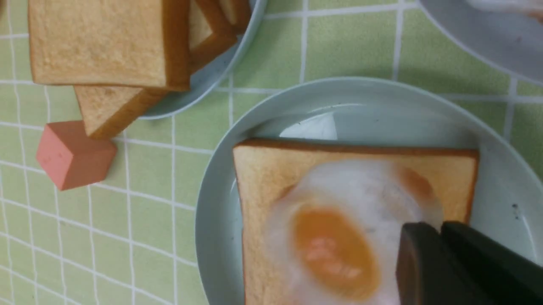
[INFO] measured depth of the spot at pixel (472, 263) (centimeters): 9.4
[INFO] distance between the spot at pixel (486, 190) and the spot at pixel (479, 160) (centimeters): 1.5
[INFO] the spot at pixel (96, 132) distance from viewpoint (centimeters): 24.7
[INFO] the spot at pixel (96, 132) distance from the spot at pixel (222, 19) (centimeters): 11.3
